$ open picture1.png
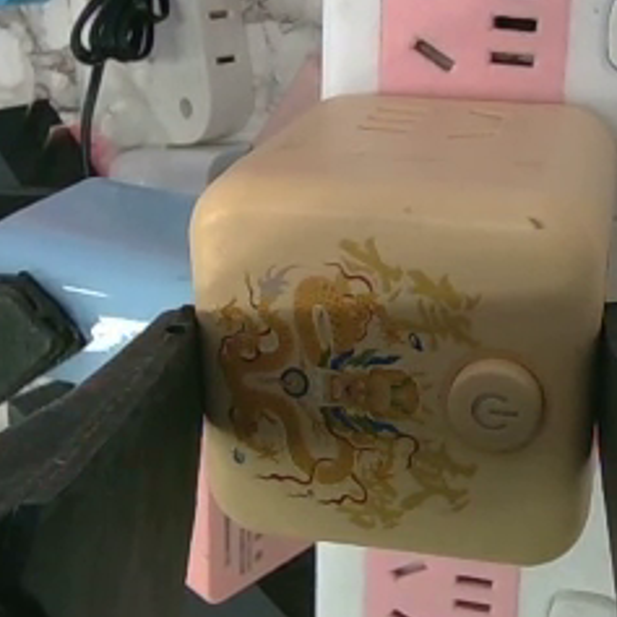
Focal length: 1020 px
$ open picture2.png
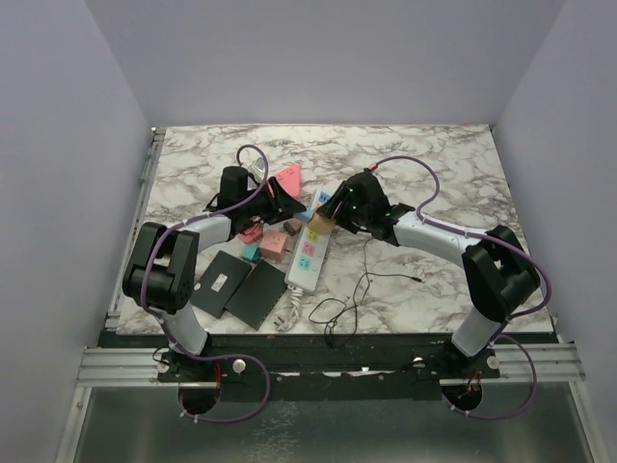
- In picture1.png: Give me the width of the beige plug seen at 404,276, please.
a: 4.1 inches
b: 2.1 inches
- b
